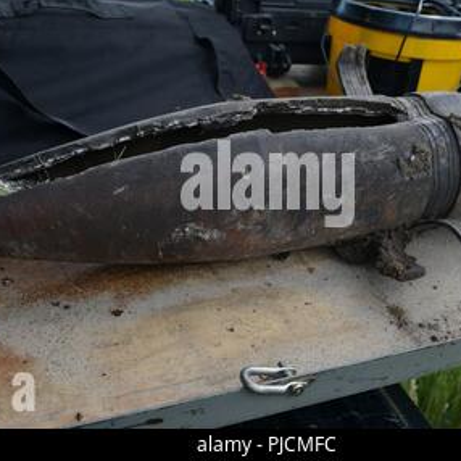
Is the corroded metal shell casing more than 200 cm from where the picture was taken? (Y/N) N
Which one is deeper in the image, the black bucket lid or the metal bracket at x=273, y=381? The black bucket lid
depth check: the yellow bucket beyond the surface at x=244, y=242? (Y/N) Y
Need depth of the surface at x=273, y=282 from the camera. 118.9 cm
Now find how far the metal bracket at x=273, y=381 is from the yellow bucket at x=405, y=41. 67.0 cm
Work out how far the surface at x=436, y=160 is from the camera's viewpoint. 120.7 cm
